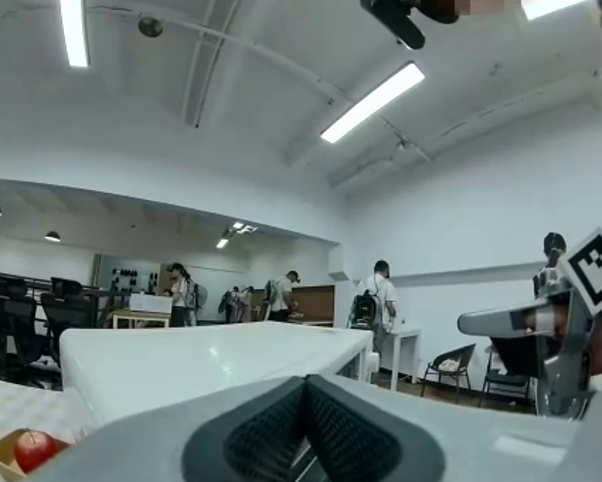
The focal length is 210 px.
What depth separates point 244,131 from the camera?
10.017 ft

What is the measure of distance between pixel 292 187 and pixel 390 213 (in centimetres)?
160.9

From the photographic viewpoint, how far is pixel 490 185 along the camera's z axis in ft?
6.599

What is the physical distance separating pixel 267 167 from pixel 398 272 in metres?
2.544

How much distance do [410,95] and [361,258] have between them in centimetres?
242.7

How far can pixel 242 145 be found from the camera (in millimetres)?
3162

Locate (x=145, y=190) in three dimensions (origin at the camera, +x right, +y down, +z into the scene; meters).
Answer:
(-1.930, -0.679, 2.351)

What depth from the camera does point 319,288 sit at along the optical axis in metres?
4.480

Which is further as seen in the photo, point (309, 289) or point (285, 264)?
point (285, 264)

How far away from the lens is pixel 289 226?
334.6 cm

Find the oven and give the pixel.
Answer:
(208, 363)

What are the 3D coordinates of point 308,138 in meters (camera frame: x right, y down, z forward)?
(0.100, -1.548, 3.119)

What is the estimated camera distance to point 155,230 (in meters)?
4.843

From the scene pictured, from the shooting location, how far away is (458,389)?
5.026 ft

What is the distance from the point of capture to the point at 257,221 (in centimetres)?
307.7

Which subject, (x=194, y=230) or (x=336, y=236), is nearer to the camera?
(x=336, y=236)

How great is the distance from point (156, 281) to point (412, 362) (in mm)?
6075

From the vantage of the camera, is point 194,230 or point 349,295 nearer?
point 349,295
